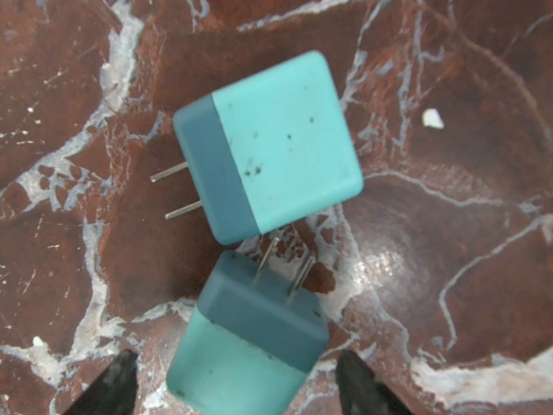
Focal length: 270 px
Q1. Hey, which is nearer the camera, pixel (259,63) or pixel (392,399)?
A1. pixel (392,399)

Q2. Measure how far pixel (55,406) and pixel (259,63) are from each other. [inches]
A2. 6.7

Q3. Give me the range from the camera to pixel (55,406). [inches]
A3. 4.6

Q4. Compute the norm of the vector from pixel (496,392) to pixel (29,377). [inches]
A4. 7.9

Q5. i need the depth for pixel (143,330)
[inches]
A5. 4.4

